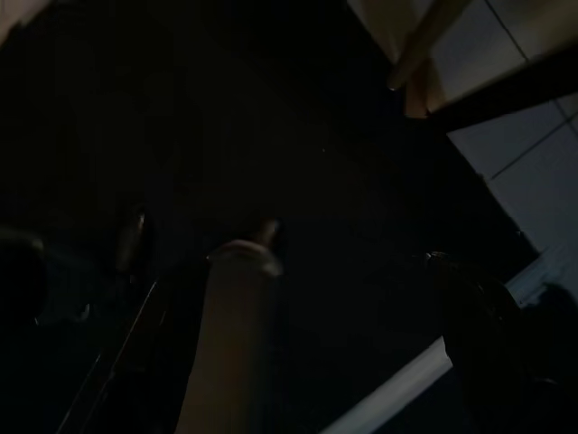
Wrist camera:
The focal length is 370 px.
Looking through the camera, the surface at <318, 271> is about 26 inches away.
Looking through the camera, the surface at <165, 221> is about 26 inches away.
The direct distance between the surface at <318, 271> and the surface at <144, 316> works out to 24 inches.
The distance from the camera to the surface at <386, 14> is 25 inches.
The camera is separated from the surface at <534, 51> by 25 inches.
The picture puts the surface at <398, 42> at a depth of 25 inches.
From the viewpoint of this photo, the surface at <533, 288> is 26 inches away.
